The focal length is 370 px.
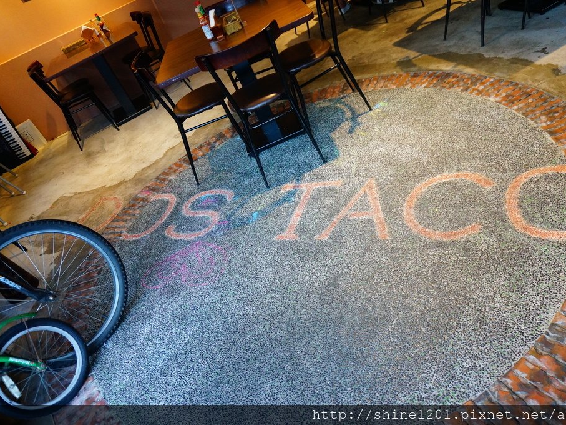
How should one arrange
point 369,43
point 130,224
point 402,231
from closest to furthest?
point 402,231 < point 130,224 < point 369,43

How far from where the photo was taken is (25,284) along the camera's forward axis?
85.1 inches

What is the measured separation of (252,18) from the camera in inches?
123

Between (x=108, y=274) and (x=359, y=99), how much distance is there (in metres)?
2.53

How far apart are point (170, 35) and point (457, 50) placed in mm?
4456

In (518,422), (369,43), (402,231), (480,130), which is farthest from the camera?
(369,43)

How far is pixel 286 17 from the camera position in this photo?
9.14ft

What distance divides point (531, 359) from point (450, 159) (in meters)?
1.32

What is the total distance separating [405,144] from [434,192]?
0.56 m

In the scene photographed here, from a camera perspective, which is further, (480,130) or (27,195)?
(27,195)

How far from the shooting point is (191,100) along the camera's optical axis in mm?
3066

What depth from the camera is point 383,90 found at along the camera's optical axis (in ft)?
10.8

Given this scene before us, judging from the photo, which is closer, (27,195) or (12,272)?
(12,272)

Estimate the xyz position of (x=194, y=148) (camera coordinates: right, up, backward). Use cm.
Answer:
(-90, 65, -374)

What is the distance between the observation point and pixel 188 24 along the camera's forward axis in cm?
582

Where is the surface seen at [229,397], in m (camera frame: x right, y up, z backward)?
(-0.25, -0.86, -1.71)

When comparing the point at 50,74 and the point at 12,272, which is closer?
the point at 12,272

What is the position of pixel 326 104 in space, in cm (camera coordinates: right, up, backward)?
(41, 102, -348)

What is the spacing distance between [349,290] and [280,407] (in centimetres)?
65

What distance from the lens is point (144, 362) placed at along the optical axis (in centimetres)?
201

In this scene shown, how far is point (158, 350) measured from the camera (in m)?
2.04

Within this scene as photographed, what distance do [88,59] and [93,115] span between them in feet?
4.65

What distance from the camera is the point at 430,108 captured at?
2860 mm
